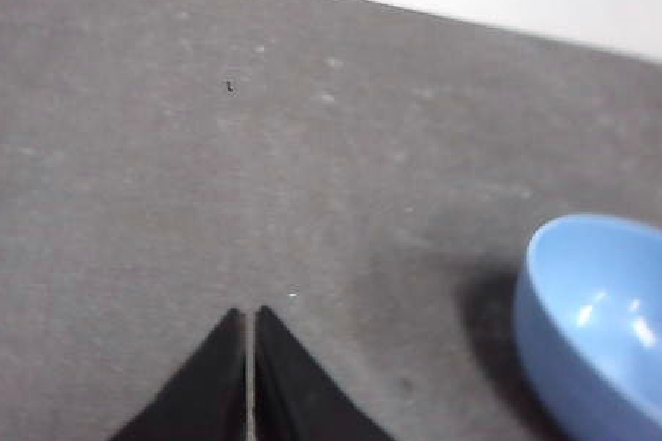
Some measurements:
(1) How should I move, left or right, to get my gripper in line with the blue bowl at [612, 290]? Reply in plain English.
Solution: The blue bowl at [612, 290] is positioned to the gripper's right.
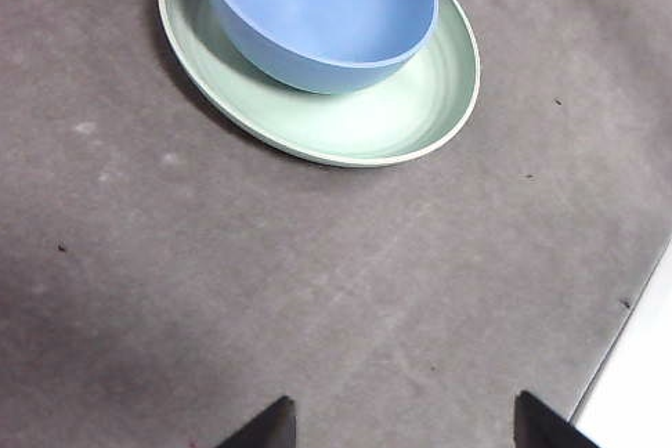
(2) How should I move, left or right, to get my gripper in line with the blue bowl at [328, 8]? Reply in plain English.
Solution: The blue bowl at [328, 8] is positioned to the gripper's left.
